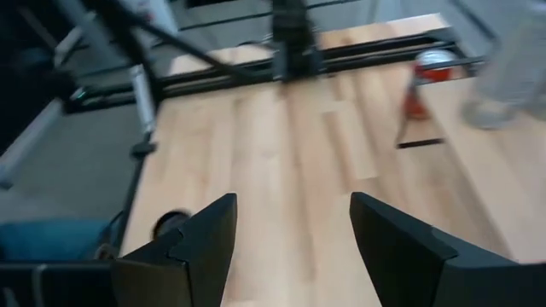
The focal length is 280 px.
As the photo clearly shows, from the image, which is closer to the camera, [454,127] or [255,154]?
[454,127]

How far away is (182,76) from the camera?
0.742 metres

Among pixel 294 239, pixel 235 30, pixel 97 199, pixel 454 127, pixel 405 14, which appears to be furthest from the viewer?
pixel 235 30

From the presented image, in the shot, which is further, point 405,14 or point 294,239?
point 405,14

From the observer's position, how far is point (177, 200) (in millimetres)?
532

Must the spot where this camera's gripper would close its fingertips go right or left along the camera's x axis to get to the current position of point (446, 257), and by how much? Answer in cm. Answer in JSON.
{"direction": "right", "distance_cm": 2.7}

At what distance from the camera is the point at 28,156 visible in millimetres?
1938

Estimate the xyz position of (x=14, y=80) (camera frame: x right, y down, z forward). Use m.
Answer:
(-2.014, -0.584, 2.151)

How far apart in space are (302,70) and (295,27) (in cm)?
11.1

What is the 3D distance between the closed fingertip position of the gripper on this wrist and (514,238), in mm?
284

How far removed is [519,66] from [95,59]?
3.544 metres

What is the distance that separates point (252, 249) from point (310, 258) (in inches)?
3.67

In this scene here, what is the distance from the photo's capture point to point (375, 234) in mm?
86

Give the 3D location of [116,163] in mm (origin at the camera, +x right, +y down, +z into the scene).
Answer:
(-980, 54, 1748)

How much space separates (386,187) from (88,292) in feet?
1.631

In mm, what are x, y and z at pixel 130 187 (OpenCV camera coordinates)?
(-292, 67, 572)

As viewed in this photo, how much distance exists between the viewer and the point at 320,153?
54.2 centimetres

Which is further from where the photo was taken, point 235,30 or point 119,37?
point 235,30

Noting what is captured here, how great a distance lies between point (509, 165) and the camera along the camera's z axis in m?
0.312

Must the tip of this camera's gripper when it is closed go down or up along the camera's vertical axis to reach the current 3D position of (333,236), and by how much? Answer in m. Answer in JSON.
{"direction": "down", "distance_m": 0.112}

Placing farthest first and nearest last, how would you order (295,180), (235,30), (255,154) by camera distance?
(235,30) → (255,154) → (295,180)

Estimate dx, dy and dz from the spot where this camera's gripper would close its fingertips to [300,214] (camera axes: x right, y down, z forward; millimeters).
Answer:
(41, 84, 364)

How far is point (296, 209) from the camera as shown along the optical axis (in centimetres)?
48.0

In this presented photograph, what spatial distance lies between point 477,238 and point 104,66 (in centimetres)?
331.1

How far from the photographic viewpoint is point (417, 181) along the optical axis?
0.474 m

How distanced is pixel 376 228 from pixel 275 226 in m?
0.396

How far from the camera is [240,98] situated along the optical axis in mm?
679
